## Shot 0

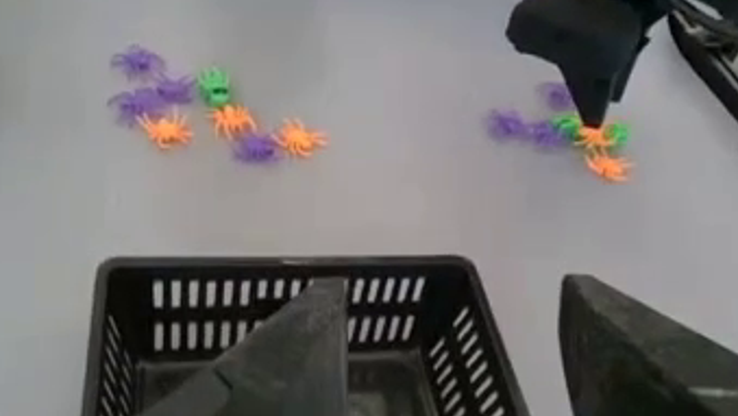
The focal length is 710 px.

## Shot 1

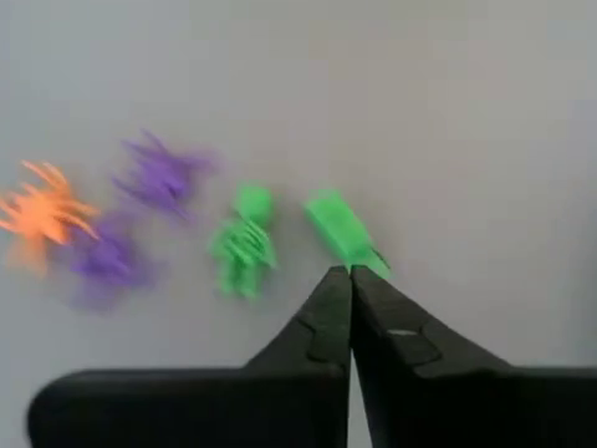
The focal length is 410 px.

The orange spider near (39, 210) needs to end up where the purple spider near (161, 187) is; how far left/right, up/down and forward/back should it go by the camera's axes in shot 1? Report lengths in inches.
1.5 in to the right / 0.3 in up / 0.2 in forward

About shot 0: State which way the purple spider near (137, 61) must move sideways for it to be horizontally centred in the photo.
right

